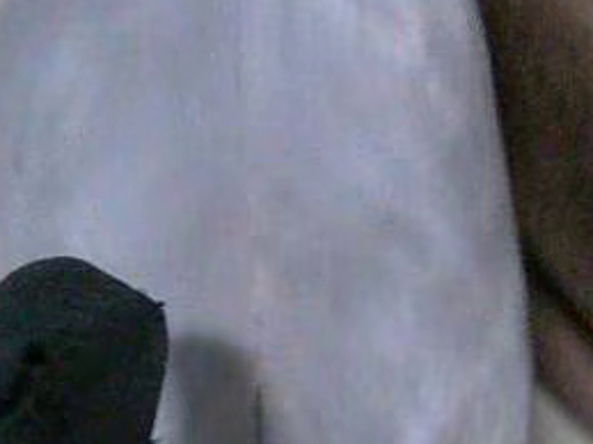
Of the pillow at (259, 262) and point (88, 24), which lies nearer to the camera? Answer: the pillow at (259, 262)
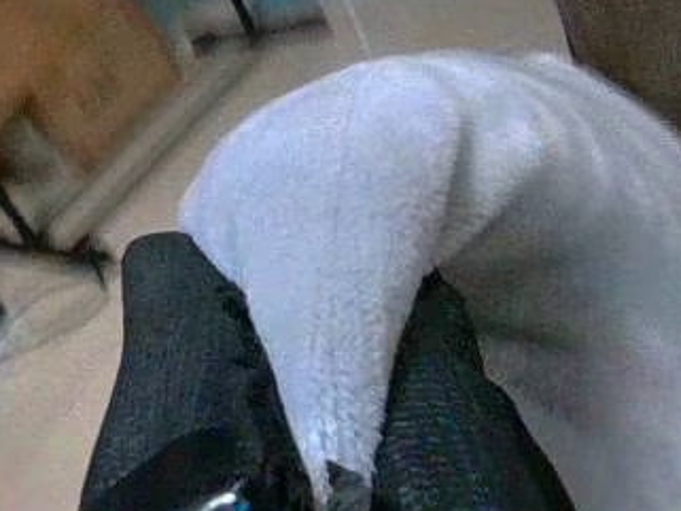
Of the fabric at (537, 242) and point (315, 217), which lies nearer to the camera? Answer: point (315, 217)
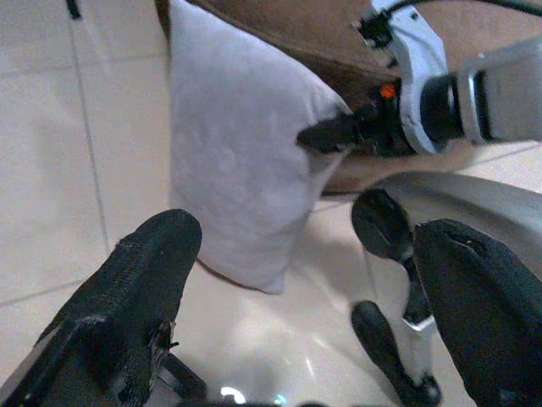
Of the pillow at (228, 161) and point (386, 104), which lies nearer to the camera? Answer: point (386, 104)
